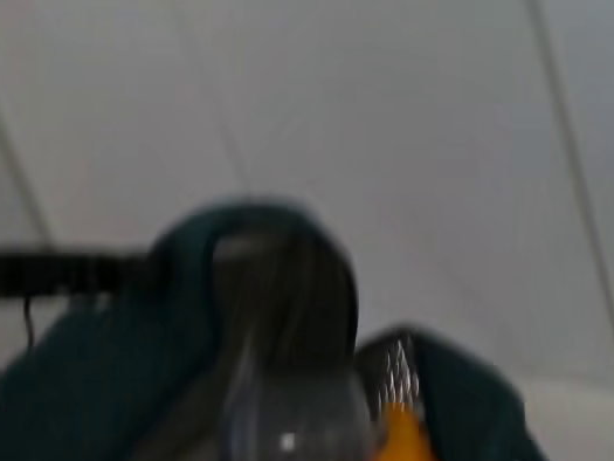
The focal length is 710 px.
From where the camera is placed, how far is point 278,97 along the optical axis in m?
0.61

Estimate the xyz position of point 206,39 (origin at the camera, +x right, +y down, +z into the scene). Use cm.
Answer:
(-9.3, -17.6, 65.5)

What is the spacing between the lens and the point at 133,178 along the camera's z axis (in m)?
0.90

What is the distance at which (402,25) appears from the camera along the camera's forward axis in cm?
47.5

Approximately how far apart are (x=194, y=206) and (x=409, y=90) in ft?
1.24

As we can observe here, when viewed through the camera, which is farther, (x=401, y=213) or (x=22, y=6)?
(x=22, y=6)

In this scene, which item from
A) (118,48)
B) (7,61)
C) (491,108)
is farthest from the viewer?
(7,61)

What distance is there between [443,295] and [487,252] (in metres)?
0.07

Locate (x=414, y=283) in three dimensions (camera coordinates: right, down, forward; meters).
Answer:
(0.087, 0.043, 0.572)

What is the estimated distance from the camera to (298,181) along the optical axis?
63.4cm

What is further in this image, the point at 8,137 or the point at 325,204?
the point at 8,137

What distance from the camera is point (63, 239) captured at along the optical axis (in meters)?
1.25

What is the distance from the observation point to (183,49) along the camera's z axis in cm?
69.3

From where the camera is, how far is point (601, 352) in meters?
0.46

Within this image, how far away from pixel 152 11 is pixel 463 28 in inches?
14.79

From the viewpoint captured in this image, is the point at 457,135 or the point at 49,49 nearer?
the point at 457,135

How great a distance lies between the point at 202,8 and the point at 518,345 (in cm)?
39.6

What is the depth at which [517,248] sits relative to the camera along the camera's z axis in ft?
1.57

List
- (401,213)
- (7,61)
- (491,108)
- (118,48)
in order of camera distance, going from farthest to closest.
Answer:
(7,61) > (118,48) > (401,213) > (491,108)

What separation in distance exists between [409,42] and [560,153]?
12.5cm

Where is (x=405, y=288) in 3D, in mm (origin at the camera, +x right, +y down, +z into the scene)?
(81, 48, 583)

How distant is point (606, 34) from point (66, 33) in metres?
0.69

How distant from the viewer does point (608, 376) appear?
1.532ft
